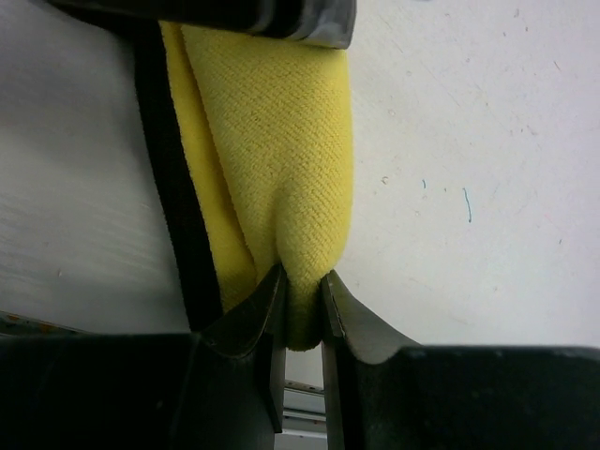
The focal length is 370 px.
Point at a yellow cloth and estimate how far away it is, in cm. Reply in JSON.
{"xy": [261, 103], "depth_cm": 11.8}
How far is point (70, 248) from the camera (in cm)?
12.8
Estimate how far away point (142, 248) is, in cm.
14.0
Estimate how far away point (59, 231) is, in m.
0.126
